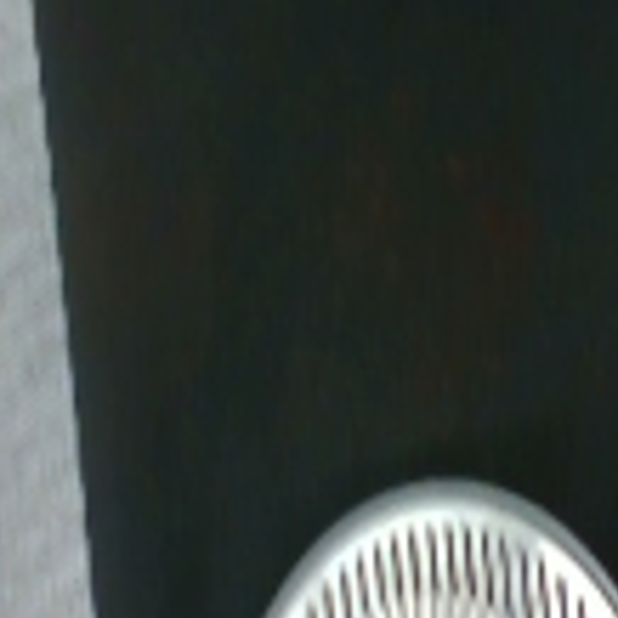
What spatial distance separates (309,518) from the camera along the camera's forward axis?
1.549 feet

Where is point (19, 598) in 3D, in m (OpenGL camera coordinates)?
(-0.097, -0.064, -0.477)

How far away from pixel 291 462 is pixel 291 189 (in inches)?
2.43

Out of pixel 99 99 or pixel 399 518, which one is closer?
pixel 399 518

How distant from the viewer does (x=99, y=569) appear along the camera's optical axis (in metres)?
0.475

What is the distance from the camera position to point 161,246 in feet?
1.567

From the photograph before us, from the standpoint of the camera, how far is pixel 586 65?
473 millimetres

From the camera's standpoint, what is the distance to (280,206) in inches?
18.75

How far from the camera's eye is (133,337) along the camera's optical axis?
0.477 metres

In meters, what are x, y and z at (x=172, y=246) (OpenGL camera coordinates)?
(-0.047, 0.014, -0.478)

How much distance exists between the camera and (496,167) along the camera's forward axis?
47.3 cm

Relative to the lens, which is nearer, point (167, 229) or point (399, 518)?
point (399, 518)

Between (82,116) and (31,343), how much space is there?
0.054m

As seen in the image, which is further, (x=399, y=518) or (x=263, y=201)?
(x=263, y=201)

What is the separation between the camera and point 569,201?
0.472 metres

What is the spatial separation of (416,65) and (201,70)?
0.074 m

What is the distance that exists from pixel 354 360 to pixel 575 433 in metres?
0.076

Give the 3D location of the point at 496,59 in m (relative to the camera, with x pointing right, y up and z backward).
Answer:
(0.064, 0.057, -0.474)

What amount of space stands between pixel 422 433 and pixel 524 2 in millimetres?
105

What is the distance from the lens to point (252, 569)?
1.550 feet

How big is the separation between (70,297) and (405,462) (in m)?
0.120
